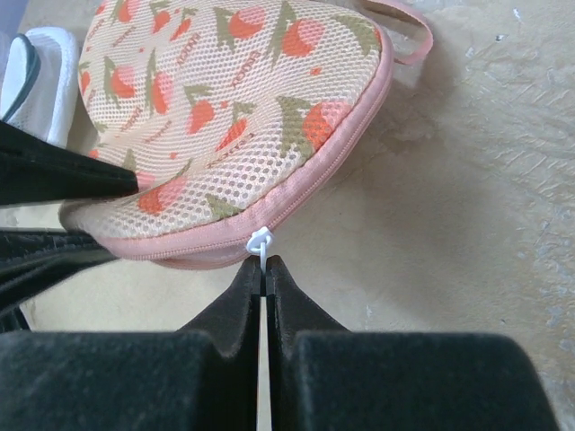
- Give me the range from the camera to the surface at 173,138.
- That's 188 mm.
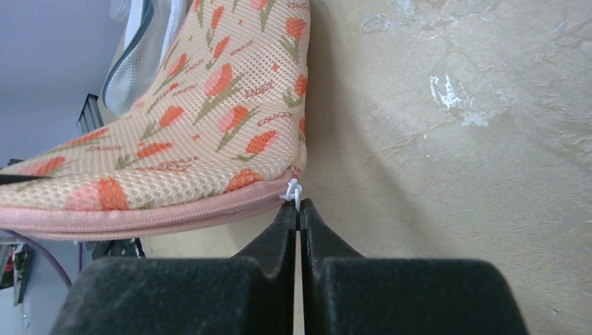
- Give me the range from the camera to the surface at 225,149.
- That's 171 mm.
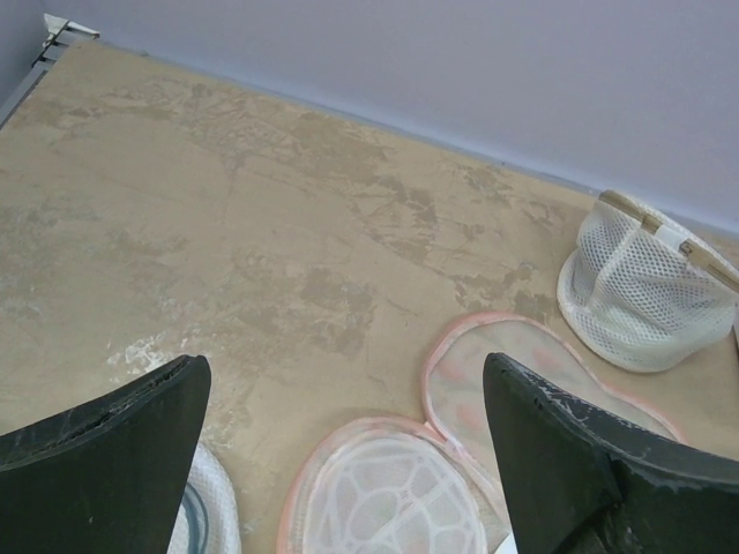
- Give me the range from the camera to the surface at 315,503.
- That's 362 mm.
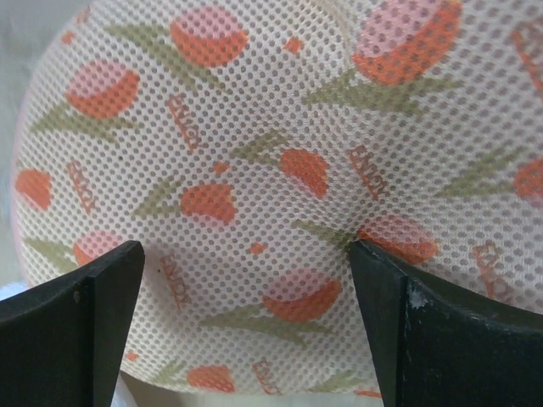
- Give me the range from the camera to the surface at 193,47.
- That's 135 mm.
